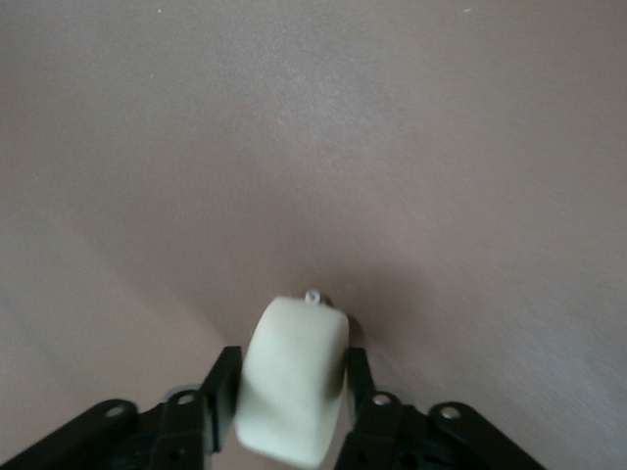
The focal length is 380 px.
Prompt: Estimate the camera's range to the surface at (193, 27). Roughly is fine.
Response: 7 inches.

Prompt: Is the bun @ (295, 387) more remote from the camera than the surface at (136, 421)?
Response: Yes.

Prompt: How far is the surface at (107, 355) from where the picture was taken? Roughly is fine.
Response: 7 inches.

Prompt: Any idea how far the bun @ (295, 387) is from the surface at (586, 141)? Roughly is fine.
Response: 5 inches.

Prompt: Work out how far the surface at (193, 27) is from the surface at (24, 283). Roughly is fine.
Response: 6 inches.

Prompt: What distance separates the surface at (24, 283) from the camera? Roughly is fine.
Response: 8 inches.

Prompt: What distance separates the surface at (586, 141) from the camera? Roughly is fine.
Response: 5 inches.

